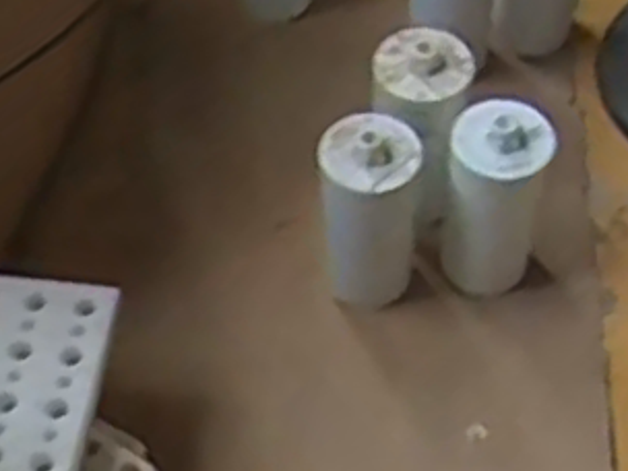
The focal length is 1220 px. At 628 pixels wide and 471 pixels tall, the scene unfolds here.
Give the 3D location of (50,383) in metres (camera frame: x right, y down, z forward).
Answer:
(-0.293, 0.164, 1.342)

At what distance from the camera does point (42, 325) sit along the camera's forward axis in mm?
1385

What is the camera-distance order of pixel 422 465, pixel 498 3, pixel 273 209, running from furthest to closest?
pixel 273 209
pixel 498 3
pixel 422 465

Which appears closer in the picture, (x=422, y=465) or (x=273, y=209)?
(x=422, y=465)

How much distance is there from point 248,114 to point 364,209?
45.6 cm

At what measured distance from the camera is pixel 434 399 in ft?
5.154

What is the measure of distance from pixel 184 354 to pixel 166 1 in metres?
0.549

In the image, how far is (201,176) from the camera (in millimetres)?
1954

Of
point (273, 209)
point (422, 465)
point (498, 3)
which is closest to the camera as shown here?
point (422, 465)

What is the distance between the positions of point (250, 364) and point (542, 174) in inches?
19.71

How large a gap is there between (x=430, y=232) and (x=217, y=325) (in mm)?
344

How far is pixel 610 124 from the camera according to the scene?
1689 mm

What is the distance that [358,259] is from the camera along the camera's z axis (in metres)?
1.563

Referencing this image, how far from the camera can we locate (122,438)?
4.533 ft

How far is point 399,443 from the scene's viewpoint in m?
1.575

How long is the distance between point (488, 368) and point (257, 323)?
33.9 cm

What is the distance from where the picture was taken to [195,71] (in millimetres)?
1899

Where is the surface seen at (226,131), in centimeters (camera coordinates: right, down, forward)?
(-13.8, -16.2, 192.3)

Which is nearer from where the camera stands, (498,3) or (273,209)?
(498,3)

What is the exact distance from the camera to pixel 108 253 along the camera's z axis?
179.3cm

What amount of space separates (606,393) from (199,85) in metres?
0.774

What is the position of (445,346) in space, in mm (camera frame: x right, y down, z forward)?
(169, 143, 1584)
